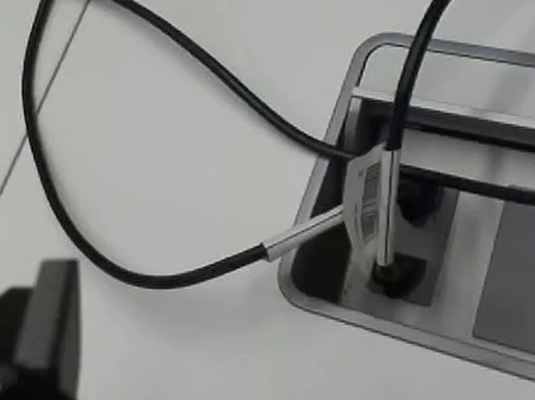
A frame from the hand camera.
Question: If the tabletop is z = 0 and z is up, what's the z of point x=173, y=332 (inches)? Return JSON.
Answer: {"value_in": 0.0}

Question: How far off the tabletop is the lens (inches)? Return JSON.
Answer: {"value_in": 16.4}

